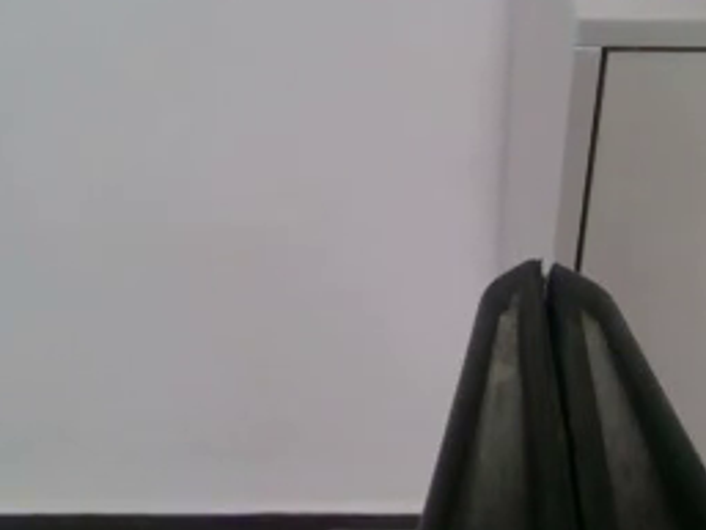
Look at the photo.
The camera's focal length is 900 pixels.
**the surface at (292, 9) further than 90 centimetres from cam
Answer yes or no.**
no

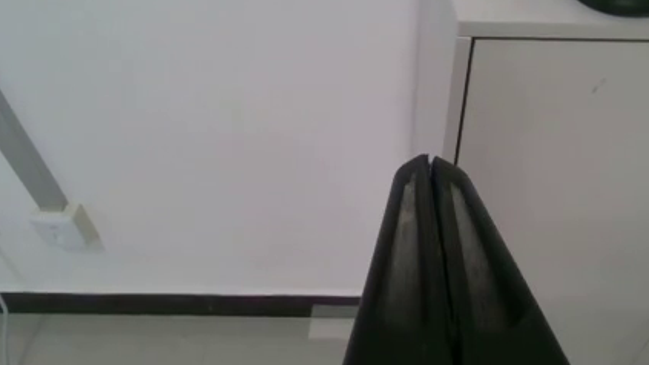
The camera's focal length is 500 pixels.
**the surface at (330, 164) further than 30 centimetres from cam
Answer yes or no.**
yes

